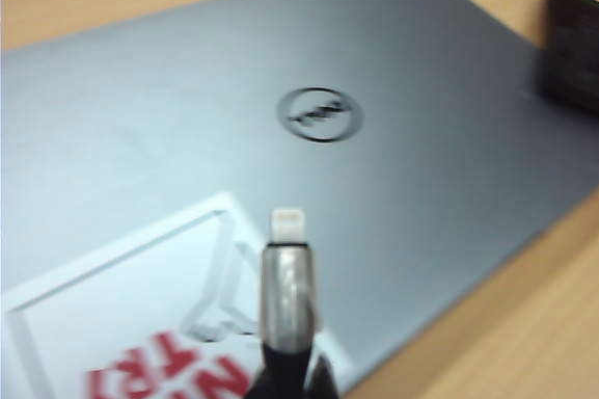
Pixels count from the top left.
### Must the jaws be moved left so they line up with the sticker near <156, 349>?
Yes.

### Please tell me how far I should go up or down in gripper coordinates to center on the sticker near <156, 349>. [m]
0.046 m down.

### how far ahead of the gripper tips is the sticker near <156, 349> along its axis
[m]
0.047 m.

